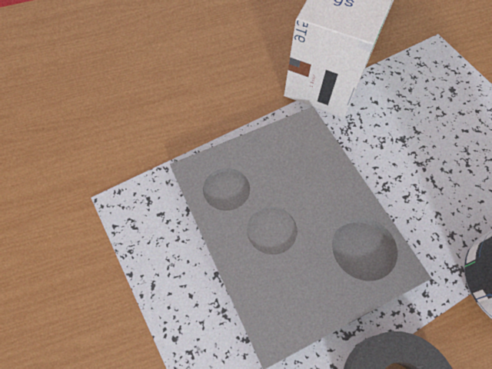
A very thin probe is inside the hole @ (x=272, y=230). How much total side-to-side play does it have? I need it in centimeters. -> about 4 cm
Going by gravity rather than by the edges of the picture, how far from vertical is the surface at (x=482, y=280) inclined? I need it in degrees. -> about 0 deg
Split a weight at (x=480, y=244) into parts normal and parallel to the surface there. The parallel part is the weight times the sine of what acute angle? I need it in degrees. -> about 89 deg
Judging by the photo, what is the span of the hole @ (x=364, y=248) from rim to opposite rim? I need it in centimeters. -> about 5 cm
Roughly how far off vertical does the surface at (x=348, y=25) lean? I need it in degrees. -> about 90 deg
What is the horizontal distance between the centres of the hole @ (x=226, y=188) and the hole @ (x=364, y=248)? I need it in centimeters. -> about 11 cm
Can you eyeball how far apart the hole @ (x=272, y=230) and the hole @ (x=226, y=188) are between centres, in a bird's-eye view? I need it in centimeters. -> about 5 cm
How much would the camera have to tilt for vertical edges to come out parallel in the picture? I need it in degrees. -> about 64 deg
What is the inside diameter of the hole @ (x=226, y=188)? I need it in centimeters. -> about 4 cm
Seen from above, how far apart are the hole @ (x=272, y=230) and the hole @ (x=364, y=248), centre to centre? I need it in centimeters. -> about 7 cm
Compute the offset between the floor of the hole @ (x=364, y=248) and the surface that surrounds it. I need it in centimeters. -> about 1 cm
